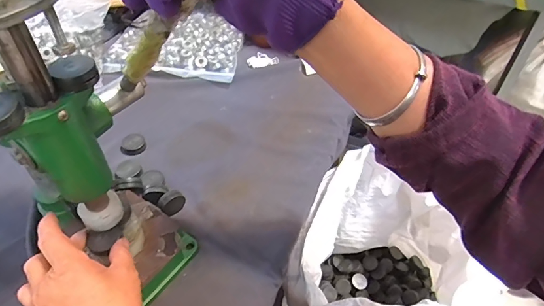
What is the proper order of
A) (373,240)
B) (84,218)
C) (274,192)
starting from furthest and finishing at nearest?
(373,240)
(274,192)
(84,218)

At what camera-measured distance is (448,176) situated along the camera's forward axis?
0.900ft

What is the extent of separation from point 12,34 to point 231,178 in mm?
318

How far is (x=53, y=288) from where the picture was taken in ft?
0.943

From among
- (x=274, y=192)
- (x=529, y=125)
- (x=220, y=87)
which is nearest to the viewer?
(x=529, y=125)

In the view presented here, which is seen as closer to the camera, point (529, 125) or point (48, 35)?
point (529, 125)

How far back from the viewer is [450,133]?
0.247 meters

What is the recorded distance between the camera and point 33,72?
0.807 ft

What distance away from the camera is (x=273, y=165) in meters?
0.529

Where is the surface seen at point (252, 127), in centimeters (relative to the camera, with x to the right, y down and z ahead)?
(-3.1, -4.1, 58.4)

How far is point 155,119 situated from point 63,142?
289mm

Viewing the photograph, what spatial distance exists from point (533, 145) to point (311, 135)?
334 mm

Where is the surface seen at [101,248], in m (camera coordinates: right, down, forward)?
(-0.169, 0.094, 0.364)

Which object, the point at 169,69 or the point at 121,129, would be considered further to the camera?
the point at 169,69

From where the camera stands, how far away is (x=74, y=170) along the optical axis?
0.304 m

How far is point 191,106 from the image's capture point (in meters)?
0.606

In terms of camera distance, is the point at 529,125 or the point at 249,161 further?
the point at 249,161

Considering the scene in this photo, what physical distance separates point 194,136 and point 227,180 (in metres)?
0.110

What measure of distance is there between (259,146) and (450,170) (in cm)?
32.4

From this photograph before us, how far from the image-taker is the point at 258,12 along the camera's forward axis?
0.705 feet

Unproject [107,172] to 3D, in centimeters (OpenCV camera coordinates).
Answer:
(-14.7, 1.7, 32.9)

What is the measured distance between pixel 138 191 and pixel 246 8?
0.318 metres

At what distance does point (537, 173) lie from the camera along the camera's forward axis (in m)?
0.248
